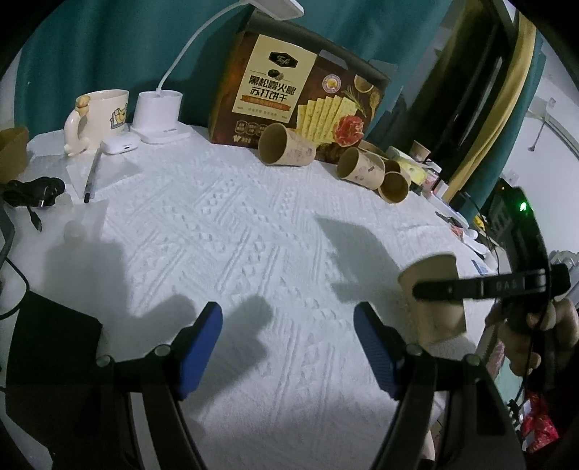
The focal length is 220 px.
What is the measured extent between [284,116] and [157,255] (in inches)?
13.29

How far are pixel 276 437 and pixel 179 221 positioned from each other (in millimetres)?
203

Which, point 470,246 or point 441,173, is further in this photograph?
point 441,173

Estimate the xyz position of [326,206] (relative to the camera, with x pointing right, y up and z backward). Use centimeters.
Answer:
(6.2, 6.2, -33.5)

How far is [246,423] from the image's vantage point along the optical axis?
10.5 cm

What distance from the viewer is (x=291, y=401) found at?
4.97 inches

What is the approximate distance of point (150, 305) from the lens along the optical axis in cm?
13.5

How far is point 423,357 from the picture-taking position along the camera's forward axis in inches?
2.58

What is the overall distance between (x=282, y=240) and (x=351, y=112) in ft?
1.17

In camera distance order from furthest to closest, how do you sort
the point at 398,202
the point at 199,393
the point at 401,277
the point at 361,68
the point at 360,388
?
the point at 398,202 > the point at 361,68 > the point at 401,277 > the point at 360,388 > the point at 199,393

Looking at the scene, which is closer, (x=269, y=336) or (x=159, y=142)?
(x=269, y=336)

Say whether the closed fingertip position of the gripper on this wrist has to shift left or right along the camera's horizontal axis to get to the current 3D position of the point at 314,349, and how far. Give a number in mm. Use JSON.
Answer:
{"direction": "right", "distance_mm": 22}

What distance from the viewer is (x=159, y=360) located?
6.5 centimetres

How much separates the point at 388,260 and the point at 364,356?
16.5 cm

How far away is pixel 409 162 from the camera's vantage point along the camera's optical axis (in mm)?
550

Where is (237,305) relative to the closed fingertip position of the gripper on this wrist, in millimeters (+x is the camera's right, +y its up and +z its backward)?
(-38, -11, -36)

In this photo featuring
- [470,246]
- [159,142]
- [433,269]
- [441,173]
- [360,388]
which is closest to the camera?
[360,388]

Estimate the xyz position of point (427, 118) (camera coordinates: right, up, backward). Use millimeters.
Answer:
(859, 781, -981)

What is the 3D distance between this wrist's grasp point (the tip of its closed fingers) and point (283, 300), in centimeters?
5.6

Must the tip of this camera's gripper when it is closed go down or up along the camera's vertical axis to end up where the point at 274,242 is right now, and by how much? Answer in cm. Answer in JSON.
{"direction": "up", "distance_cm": 4.0}

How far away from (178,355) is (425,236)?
0.49 m

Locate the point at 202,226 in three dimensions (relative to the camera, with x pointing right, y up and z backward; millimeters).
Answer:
(-84, 20, -209)

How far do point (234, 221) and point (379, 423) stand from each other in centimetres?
24.1

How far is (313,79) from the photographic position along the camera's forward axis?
32.1 cm

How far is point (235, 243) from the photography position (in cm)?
21.1

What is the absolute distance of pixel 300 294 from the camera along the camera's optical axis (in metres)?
0.20

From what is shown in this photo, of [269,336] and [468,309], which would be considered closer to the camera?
[269,336]
